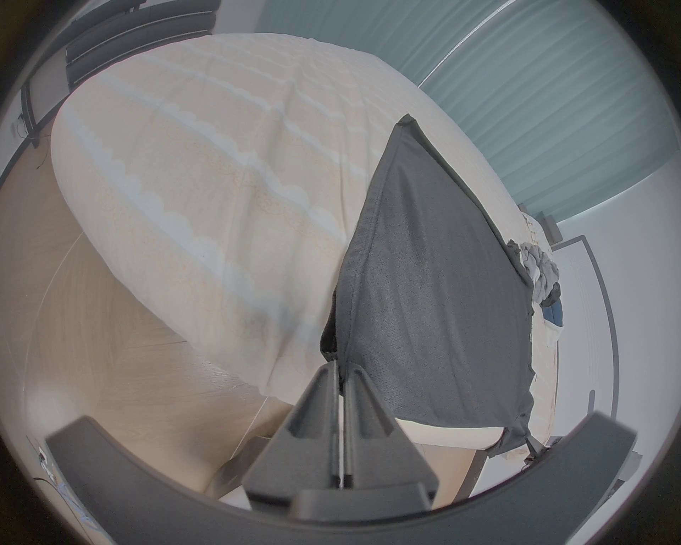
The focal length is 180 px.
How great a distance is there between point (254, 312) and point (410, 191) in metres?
0.194

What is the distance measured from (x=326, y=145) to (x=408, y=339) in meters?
0.200

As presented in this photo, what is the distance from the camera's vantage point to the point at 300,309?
0.115m

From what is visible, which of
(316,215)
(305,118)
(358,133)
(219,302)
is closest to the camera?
(219,302)

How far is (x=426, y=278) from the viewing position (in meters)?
0.163

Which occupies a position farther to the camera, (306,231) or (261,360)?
(306,231)

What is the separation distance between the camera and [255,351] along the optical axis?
10.0 cm

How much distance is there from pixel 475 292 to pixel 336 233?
0.193 meters

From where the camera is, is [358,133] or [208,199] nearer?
[208,199]

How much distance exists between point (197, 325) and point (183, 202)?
8.0 cm

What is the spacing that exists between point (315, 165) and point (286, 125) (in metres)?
0.060

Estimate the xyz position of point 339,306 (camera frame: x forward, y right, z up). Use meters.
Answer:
(0.114, 0.000, -0.021)

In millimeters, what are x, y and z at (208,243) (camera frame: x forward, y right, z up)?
(98, -80, 18)

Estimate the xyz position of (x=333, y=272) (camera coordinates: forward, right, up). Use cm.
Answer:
(13.2, -0.4, 0.0)

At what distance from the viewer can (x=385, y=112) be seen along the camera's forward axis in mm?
279

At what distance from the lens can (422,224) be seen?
181 mm

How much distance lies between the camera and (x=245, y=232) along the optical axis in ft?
0.357

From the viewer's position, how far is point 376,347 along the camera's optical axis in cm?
11.8

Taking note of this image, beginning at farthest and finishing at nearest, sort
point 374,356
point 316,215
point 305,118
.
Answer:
point 305,118 > point 316,215 > point 374,356

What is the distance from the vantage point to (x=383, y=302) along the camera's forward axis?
13.0cm

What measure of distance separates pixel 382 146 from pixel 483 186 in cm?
49.7

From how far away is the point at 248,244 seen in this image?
108 millimetres
